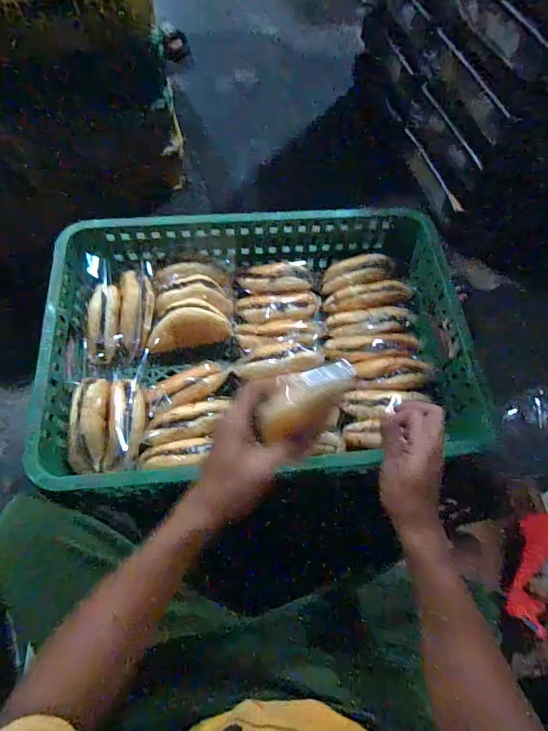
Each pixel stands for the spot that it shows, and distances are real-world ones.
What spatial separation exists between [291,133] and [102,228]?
92.4 cm

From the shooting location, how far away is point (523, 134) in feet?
2.866

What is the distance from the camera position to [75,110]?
0.946m

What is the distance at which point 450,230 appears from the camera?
1.144m

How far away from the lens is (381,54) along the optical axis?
1201mm

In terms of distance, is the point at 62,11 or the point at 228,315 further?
the point at 62,11

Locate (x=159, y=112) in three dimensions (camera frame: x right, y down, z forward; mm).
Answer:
(-287, -632, 1020)

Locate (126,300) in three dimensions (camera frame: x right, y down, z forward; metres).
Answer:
(-0.241, -0.107, 0.667)

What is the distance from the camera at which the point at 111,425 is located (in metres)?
0.590

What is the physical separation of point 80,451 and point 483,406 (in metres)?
0.920

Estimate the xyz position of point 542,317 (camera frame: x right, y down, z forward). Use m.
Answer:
(0.668, -0.119, 1.015)

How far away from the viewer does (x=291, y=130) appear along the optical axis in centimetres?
133.5

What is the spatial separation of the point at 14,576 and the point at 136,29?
105.0 centimetres

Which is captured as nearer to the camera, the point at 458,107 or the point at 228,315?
the point at 228,315

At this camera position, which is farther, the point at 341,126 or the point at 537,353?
the point at 341,126

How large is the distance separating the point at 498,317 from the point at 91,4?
117.9 centimetres

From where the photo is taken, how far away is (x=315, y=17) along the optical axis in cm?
182.2

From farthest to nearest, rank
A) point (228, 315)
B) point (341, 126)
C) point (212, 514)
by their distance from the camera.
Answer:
point (341, 126) > point (228, 315) > point (212, 514)

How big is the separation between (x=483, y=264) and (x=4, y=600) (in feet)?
4.058

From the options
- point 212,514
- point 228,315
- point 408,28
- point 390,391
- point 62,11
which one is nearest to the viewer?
point 212,514

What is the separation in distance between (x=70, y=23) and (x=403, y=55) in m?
0.855

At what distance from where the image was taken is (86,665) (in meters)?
0.338

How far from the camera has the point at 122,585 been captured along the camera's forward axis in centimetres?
36.6
